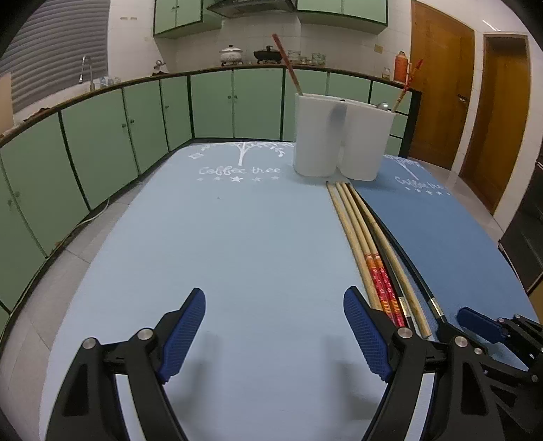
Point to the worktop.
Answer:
[222,245]

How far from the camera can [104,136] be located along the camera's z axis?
0.986 metres

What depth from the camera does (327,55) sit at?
1697 mm

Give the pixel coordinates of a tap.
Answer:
(91,84)

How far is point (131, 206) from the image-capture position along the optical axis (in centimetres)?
25.7

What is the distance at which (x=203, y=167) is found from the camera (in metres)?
0.344

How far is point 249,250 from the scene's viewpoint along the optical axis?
0.201 meters

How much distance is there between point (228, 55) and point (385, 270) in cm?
228.7

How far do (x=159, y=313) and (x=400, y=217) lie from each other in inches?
11.60

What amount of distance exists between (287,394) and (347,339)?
0.191 ft

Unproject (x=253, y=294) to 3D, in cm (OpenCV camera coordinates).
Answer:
(-1.5, 5.8, 16.3)

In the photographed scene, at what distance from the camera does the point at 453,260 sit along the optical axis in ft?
0.622

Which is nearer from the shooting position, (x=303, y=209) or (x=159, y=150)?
(x=303, y=209)

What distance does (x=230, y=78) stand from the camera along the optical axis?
163.0cm

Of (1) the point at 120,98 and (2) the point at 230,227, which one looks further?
(1) the point at 120,98

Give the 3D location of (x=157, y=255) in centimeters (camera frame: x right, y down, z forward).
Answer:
(-11.3, 3.3, 19.1)

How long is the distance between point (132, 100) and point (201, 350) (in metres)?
1.647

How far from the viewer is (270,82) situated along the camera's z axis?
1.593 metres

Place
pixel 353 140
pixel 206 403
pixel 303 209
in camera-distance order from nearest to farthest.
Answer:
pixel 206 403, pixel 303 209, pixel 353 140
